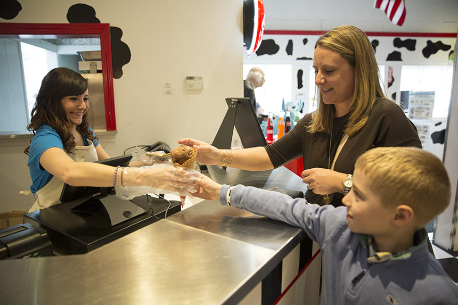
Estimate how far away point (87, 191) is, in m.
1.388
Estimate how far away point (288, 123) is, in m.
4.160
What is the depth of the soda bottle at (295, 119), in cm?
432.0
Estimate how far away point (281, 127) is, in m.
4.035
